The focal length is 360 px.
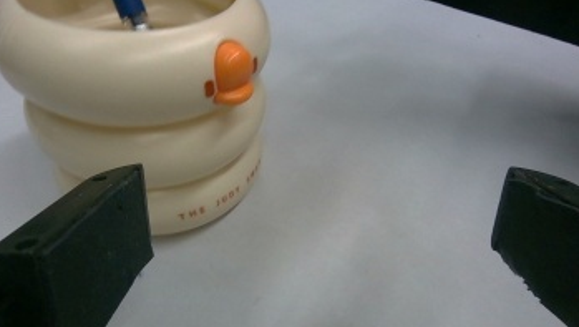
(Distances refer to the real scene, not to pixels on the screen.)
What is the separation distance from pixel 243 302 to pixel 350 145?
4.90 inches

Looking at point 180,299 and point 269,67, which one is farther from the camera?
point 269,67

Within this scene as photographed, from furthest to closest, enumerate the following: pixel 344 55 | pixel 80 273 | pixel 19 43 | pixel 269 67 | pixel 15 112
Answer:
pixel 344 55 > pixel 269 67 > pixel 15 112 > pixel 19 43 > pixel 80 273

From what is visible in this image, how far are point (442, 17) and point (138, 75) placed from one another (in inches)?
15.70

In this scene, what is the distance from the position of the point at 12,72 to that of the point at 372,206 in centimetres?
17.0

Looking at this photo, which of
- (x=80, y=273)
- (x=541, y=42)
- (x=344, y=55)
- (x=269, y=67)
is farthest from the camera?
(x=541, y=42)

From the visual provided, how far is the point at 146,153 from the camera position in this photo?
13.3 centimetres

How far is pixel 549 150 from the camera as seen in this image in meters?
0.258

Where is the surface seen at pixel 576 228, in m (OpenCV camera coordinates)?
(0.053, 0.012, 0.066)

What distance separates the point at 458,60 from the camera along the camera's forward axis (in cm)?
34.1

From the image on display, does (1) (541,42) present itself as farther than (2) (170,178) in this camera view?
Yes

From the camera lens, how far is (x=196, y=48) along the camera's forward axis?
4.57 inches

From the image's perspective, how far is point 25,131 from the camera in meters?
0.213

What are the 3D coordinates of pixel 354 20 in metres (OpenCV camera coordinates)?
(0.068, -0.150, 0.379)

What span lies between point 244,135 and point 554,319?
0.165 m

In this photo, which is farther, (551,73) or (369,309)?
(551,73)

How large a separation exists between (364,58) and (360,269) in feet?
0.691

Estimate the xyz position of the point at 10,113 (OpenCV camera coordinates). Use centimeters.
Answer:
(-17.5, -3.1, 22.4)

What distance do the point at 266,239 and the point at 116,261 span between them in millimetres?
109

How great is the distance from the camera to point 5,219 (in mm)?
170

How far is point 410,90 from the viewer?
29.3 centimetres

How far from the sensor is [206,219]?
0.554ft

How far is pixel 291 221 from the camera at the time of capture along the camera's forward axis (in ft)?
0.618
